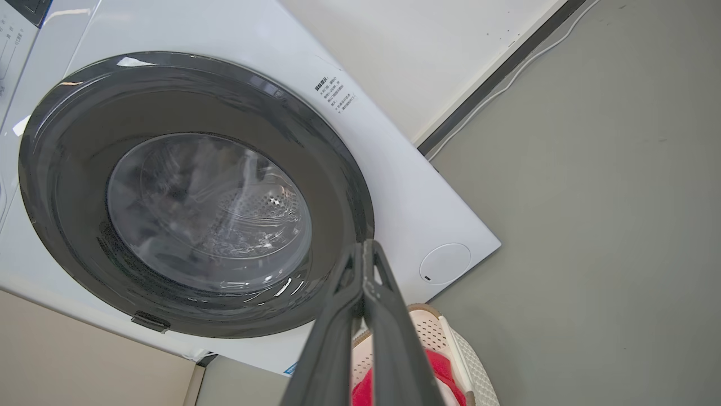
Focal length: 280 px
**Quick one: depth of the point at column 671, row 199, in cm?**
About 39.8 cm.

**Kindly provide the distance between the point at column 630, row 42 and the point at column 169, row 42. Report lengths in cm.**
About 87.9 cm.

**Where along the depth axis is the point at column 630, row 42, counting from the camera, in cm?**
About 58.4 cm.

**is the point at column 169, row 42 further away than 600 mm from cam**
No.

